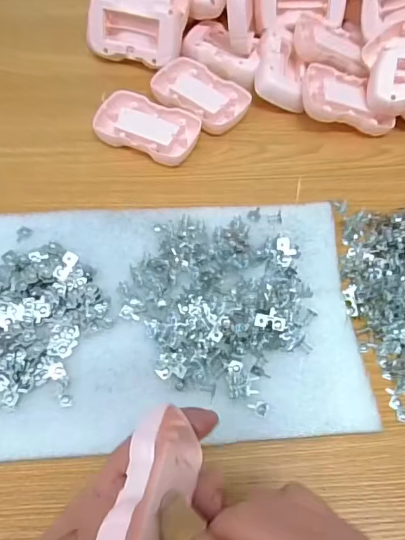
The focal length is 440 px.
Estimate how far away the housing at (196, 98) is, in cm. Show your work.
Endpoints: (158, 70), (241, 120)
Physical size: about 8.8 cm
Size in pixels = sqrt((241 - 158)^2 + (120 - 70)^2) = 97 px
Distance = focal length * physical size / size in pixels = 440 * 8.8 / 97 = 39.9 cm
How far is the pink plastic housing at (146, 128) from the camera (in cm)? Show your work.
Endpoints: (97, 109), (194, 146)
Physical size: about 9.1 cm
Size in pixels = sqrt((194 - 97)^2 + (146 - 109)^2) = 104 px
Distance = focal length * physical size / size in pixels = 440 * 9.1 / 104 = 38.5 cm
